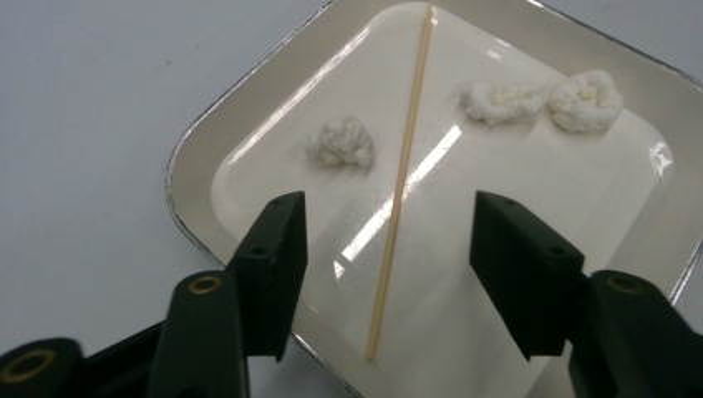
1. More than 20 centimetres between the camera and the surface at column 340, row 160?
no
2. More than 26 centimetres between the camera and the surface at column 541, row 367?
no
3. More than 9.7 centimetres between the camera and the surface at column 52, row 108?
yes
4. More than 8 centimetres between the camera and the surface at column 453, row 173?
yes
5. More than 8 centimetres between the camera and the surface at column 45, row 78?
yes
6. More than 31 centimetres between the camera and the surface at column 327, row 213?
no
